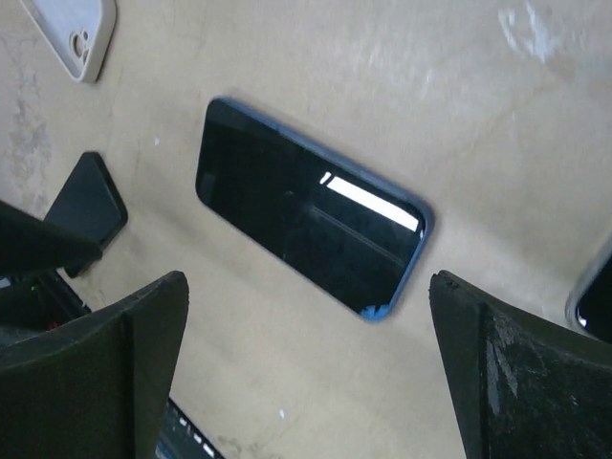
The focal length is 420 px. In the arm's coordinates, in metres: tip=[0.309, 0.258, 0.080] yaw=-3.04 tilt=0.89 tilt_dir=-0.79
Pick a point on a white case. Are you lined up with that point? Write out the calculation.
White case: at (74, 21)
Where the gripper would land if it went straight down: (389, 243)
Gap right in the picture ≈ -0.277 m
Gap up in the picture ≈ 0.136 m
Picture right, in the arm's axes = (cos(yaw), sin(yaw)) = (cos(-3.04), sin(-3.04)) = (-0.995, -0.101)
Picture up, in the arm's axes = (-sin(yaw), cos(yaw)) = (0.101, -0.995)
Move = gap right · picture right + gap up · picture up = -0.277 · (-0.995, -0.101) + 0.136 · (0.101, -0.995) = (0.289, -0.107) m
Goal = tip + move = (0.309, 0.258) + (0.289, -0.107) = (0.598, 0.151) m
Distance to move = √(0.289² + (-0.107)²) = 0.308 m
Lined up (within 0.02 m)? 0.308 ≥ 0.02, so no
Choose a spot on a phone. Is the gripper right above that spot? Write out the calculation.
Phone: at (338, 222)
Where the gripper would land if it went straight down: (389, 243)
Gap right in the picture ≈ -0.027 m
Gap up in the picture ≈ 0.007 m
Picture right, in the arm's axes = (cos(yaw), sin(yaw)) = (cos(-3.04), sin(-3.04)) = (-0.995, -0.101)
Picture up, in the arm's axes = (-sin(yaw), cos(yaw)) = (0.101, -0.995)
Move = gap right · picture right + gap up · picture up = -0.027 · (-0.995, -0.101) + 0.007 · (0.101, -0.995) = (0.028, -0.004) m
Goal = tip + move = (0.309, 0.258) + (0.028, -0.004) = (0.337, 0.254) m
Distance to move = √(0.028² + (-0.004)²) = 0.028 m
Lined up (within 0.02 m)? 0.028 ≥ 0.02, so no
